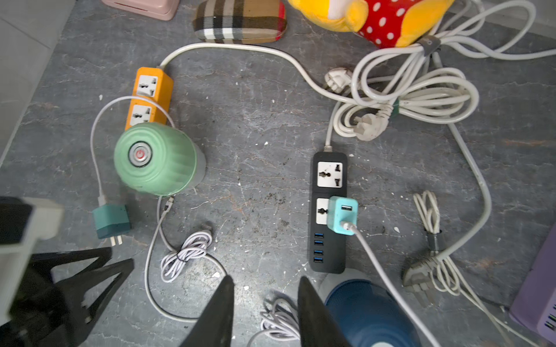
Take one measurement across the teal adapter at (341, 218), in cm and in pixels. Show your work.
Physical size ≈ 4.0 cm
Edge pixels: (340, 233), (344, 197)
Size in the image = √((344 − 340)² + (233 − 197)²) = 36 px
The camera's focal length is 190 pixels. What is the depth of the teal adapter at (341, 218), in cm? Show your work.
Depth = focal length × physical size / size in the image = 190 × 4.0 / 36 = 21.1 cm
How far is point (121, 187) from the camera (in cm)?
34.5
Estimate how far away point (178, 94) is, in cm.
35.1
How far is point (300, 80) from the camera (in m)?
0.329
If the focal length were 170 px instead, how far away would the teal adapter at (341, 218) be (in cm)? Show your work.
Depth = focal length × physical size / size in the image = 170 × 4.0 / 36 = 18.9 cm
